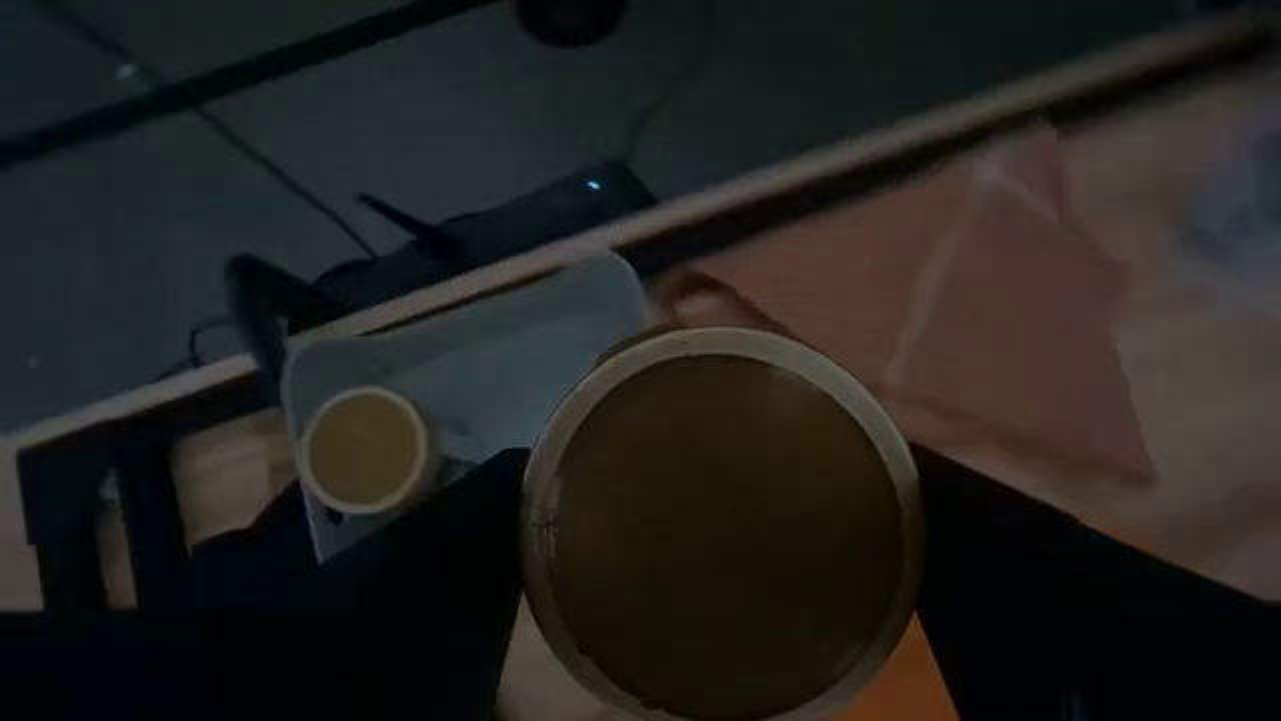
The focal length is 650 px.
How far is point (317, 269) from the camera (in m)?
1.307
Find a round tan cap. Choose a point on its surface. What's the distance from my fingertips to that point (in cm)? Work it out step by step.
Where the fingertips would meet: pixel (704, 479), depth: about 11.0 cm
Round tan cap: pixel (721, 525), depth: about 9.1 cm
Ahead = object depth - fingertip depth = 9.1 - 11.0 = -1.9 cm
Right of the fingertips: about 0.1 cm
Down from the fingertips: about 0.3 cm
Straight-line distance = sqrt(ahead^2 + right^2 + down^2) = sqrt((-1.9)^2 + 0.1^2 + 0.3^2) = 1.9 cm
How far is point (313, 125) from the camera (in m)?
1.396
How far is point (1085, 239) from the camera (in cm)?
40.9
